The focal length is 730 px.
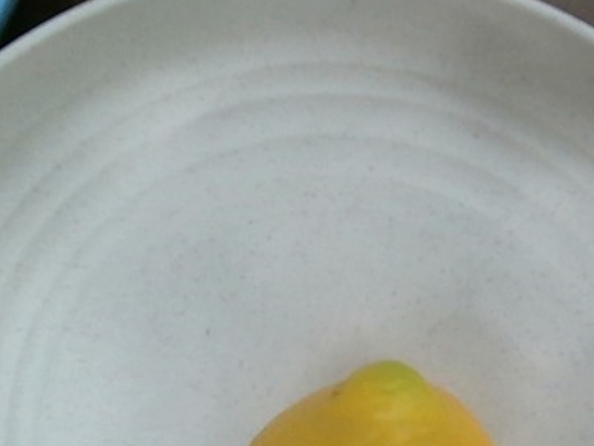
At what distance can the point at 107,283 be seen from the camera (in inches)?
6.72

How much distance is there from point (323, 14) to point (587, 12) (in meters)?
0.06

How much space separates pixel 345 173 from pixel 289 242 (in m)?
0.02

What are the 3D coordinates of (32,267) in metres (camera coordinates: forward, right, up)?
(0.167, -0.056, -0.010)

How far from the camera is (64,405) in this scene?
0.565 feet

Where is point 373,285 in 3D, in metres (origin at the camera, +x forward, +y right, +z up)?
(0.159, 0.017, -0.014)

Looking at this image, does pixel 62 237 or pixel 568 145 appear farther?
pixel 62 237

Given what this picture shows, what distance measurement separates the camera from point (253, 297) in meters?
0.16

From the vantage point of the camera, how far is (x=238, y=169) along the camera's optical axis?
0.537 feet

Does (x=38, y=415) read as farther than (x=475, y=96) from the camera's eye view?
Yes

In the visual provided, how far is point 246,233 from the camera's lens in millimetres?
165

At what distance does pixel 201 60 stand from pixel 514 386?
9.5cm

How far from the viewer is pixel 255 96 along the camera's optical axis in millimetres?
157

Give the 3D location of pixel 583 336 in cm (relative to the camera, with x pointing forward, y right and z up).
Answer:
(15.3, 6.4, -2.5)

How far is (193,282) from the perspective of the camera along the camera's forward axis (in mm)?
167

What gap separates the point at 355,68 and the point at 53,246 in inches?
2.98

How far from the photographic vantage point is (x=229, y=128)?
0.16 metres

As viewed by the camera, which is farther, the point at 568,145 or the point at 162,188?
the point at 162,188

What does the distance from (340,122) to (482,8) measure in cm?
3.9

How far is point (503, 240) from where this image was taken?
155 mm

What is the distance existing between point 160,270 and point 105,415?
0.04 m
